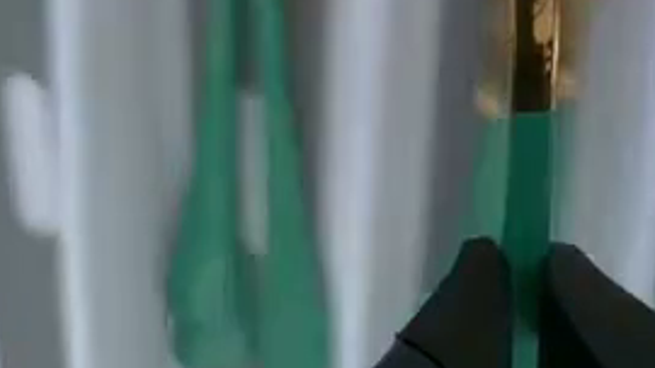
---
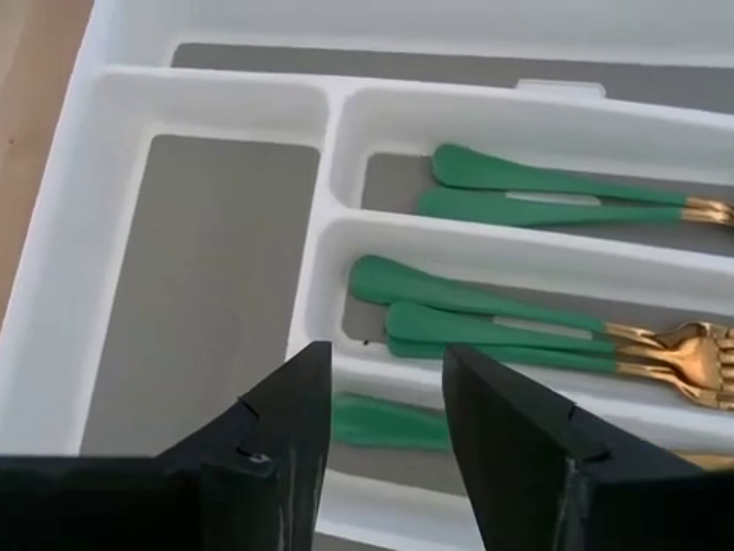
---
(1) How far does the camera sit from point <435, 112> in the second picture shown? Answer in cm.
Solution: Close to 22.1 cm.
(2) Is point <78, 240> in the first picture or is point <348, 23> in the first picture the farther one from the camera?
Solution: Point <78, 240> in the first picture is further.
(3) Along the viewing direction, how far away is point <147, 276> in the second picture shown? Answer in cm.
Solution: That's 24.3 cm.
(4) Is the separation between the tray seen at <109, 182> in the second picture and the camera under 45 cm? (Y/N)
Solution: Y
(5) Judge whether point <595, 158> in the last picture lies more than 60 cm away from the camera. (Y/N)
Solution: N
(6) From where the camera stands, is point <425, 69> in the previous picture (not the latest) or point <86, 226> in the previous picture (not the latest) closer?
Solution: Point <425, 69> in the previous picture (not the latest), I think.
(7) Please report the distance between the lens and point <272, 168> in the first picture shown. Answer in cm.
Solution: 19.5 cm, roughly.
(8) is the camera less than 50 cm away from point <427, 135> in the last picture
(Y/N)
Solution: Y
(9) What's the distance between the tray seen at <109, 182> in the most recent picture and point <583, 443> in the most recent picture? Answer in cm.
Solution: My estimate is 24.3 cm.
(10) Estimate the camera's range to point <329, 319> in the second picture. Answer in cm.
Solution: Maybe 22.0 cm.
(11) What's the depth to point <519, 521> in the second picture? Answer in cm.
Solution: Close to 7.1 cm.
